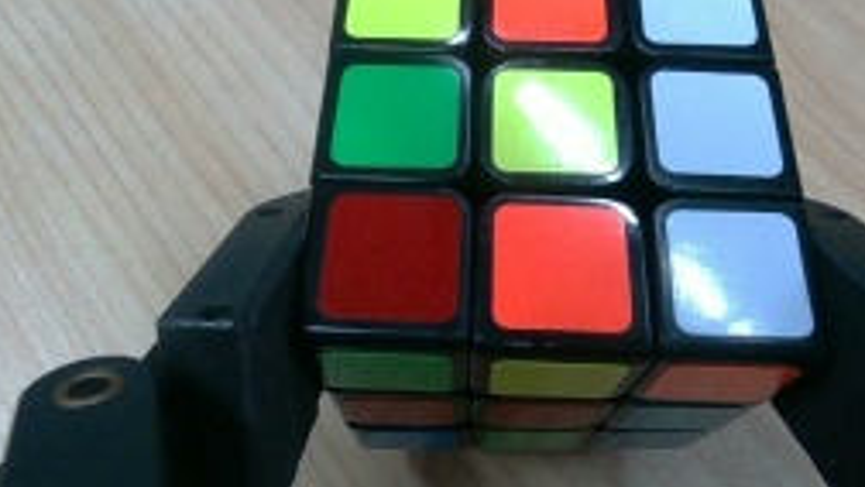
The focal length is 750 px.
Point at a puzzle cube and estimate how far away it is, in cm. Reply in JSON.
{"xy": [557, 111], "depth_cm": 7.7}
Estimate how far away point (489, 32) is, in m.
0.081
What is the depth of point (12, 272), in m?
0.149
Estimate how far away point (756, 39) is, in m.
0.081
